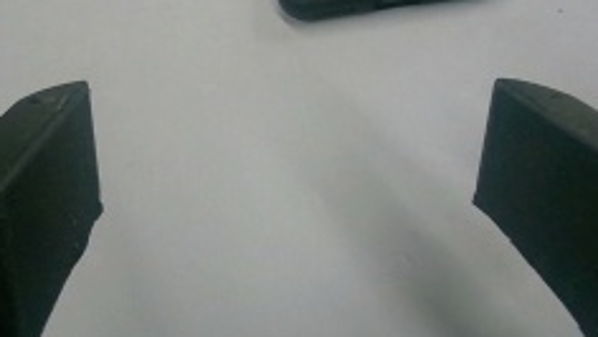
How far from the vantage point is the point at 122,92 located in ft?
0.645

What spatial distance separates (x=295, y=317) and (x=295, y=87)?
2.84 inches

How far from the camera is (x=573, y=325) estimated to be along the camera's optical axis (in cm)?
13.5

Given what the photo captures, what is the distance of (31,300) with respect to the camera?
0.073m

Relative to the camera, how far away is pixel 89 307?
167 millimetres

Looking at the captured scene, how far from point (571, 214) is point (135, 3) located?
18.1 cm

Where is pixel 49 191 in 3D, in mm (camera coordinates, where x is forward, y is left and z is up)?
(79, 37, -3)

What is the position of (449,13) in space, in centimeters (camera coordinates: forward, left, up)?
(17.6, -4.7, 4.9)

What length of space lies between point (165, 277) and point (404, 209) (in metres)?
0.072

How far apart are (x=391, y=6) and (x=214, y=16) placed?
2.55 inches

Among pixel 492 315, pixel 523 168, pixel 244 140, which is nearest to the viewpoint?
pixel 523 168

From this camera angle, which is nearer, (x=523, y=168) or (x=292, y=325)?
(x=523, y=168)

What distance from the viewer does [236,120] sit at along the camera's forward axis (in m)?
0.179

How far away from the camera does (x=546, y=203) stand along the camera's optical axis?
0.298ft

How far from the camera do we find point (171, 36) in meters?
0.201

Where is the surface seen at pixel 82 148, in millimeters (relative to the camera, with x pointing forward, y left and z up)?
(93, 38, 3)

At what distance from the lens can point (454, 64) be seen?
0.168 meters

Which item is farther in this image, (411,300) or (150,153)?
(150,153)

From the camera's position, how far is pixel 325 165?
6.52 inches

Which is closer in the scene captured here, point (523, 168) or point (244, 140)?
point (523, 168)

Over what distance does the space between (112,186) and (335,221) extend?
0.077 metres

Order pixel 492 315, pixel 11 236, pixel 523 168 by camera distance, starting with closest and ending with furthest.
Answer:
pixel 11 236 → pixel 523 168 → pixel 492 315

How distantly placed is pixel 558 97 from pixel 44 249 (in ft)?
0.279
